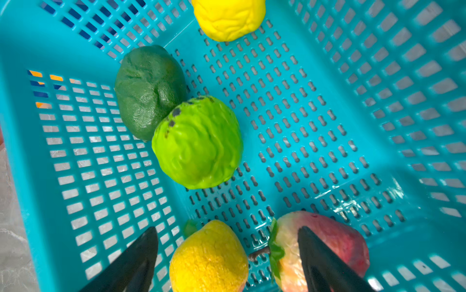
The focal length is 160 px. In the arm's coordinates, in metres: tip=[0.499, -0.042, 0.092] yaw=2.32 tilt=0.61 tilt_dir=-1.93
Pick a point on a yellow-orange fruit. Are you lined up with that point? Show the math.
Yellow-orange fruit: at (209, 258)
Where the gripper would land if lowered vertically: (250, 203)
Error right in the picture: about -0.021 m
Error up in the picture: about -0.024 m
Picture right, in the arm's axes = (cos(yaw), sin(yaw)) = (cos(2.32), sin(2.32)) = (-0.681, 0.732)
Picture up, in the arm's axes = (-sin(yaw), cos(yaw)) = (-0.732, -0.681)
Move = error right * picture right + error up * picture up = -0.021 * (-0.681, 0.732) + (-0.024) * (-0.732, -0.681) = (0.032, 0.001) m
Target = tip + move = (0.499, -0.042) + (0.032, 0.001) = (0.531, -0.041) m
Length of the move = sqrt(0.032^2 + 0.001^2) = 0.032 m
Lined up (within 0.02 m)? 0.032 >= 0.02, so no
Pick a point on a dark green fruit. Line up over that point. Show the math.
Dark green fruit: at (148, 90)
Where the gripper would land if lowered vertically: (250, 203)
Error right in the picture: about -0.079 m
Error up in the picture: about 0.095 m
Picture right, in the arm's axes = (cos(yaw), sin(yaw)) = (cos(2.32), sin(2.32)) = (-0.681, 0.732)
Picture up, in the arm's axes = (-sin(yaw), cos(yaw)) = (-0.732, -0.681)
Move = error right * picture right + error up * picture up = -0.079 * (-0.681, 0.732) + 0.095 * (-0.732, -0.681) = (-0.016, -0.123) m
Target = tip + move = (0.499, -0.042) + (-0.016, -0.123) = (0.483, -0.165) m
Length of the move = sqrt((-0.016)^2 + (-0.123)^2) = 0.124 m
Lined up already (within 0.02 m)? 0.124 >= 0.02, so no
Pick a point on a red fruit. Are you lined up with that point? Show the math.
Red fruit: at (335, 235)
Where the gripper would land if lowered vertically: (250, 203)
Error right in the picture: about 0.064 m
Error up in the picture: about -0.006 m
Picture right, in the arm's axes = (cos(yaw), sin(yaw)) = (cos(2.32), sin(2.32)) = (-0.681, 0.732)
Picture up, in the arm's axes = (-sin(yaw), cos(yaw)) = (-0.732, -0.681)
Move = error right * picture right + error up * picture up = 0.064 * (-0.681, 0.732) + (-0.006) * (-0.732, -0.681) = (-0.039, 0.051) m
Target = tip + move = (0.499, -0.042) + (-0.039, 0.051) = (0.460, 0.009) m
Length of the move = sqrt((-0.039)^2 + 0.051^2) = 0.064 m
Lined up (within 0.02 m)? 0.064 >= 0.02, so no
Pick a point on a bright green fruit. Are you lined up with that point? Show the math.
Bright green fruit: at (197, 143)
Where the gripper would land if lowered vertically: (250, 203)
Error right in the picture: about -0.029 m
Error up in the picture: about 0.053 m
Picture right, in the arm's axes = (cos(yaw), sin(yaw)) = (cos(2.32), sin(2.32)) = (-0.681, 0.732)
Picture up, in the arm's axes = (-sin(yaw), cos(yaw)) = (-0.732, -0.681)
Move = error right * picture right + error up * picture up = -0.029 * (-0.681, 0.732) + 0.053 * (-0.732, -0.681) = (-0.019, -0.057) m
Target = tip + move = (0.499, -0.042) + (-0.019, -0.057) = (0.480, -0.099) m
Length of the move = sqrt((-0.019)^2 + (-0.057)^2) = 0.060 m
Lined up (within 0.02 m)? 0.060 >= 0.02, so no
